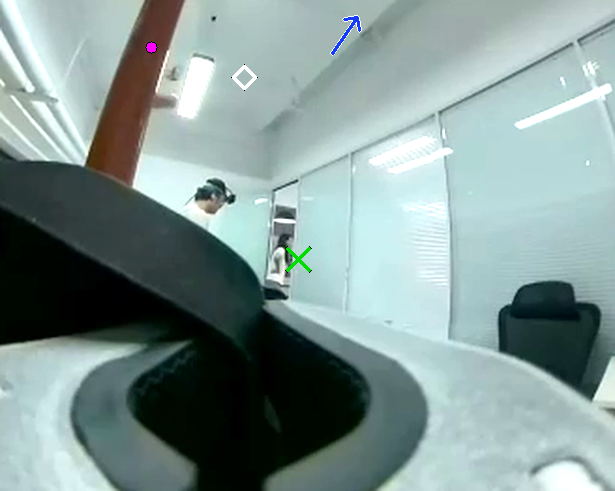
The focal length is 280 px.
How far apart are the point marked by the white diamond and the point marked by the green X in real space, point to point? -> Approximately 7.9 ft.
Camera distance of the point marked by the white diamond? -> Roughly 10.0 ft.
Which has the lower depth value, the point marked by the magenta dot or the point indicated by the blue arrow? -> The point marked by the magenta dot is closest.
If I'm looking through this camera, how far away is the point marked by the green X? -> Maybe 11.9 ft.
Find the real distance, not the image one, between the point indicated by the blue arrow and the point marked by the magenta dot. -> Looks like 9.4 ft.
